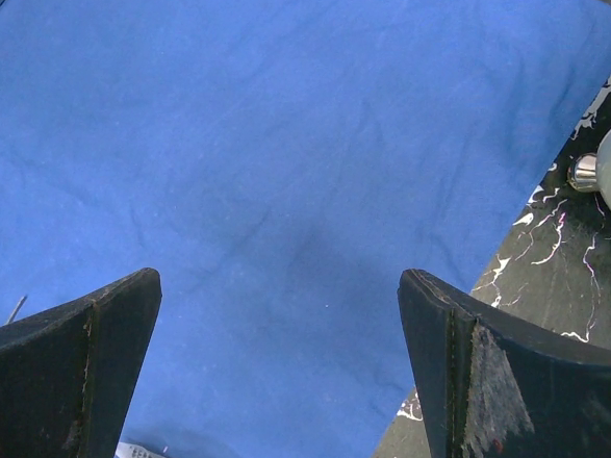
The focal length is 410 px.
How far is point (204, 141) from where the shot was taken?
0.285 m

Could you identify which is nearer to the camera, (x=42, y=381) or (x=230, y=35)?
(x=42, y=381)

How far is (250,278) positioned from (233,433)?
10.6 centimetres

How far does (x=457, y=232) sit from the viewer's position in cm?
27.1

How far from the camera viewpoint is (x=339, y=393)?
10.69 inches

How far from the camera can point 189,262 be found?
0.926 ft

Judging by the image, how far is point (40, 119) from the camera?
0.294 meters

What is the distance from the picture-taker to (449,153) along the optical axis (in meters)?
0.274

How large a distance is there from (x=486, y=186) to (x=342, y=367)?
15.3 cm

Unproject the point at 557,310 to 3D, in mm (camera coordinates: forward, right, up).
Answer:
(273, 169, -55)

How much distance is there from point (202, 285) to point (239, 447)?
4.40 inches

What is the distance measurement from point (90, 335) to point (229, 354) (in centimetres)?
19.2

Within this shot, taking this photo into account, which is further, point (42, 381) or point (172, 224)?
point (172, 224)

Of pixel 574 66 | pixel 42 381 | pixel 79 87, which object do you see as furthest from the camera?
pixel 79 87

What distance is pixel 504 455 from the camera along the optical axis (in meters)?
0.079

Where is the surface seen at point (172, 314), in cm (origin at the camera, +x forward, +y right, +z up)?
(28.1, -9.2, -5.9)

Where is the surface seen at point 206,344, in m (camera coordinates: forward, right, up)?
(0.279, -0.068, -0.079)

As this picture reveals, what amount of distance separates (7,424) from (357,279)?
0.223 metres

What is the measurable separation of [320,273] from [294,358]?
0.060 metres

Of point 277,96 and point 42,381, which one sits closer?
point 42,381

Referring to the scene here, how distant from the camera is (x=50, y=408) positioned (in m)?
0.080

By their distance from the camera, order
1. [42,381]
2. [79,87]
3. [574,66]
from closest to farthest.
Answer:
[42,381] < [574,66] < [79,87]

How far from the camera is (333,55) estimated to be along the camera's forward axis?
11.09 inches
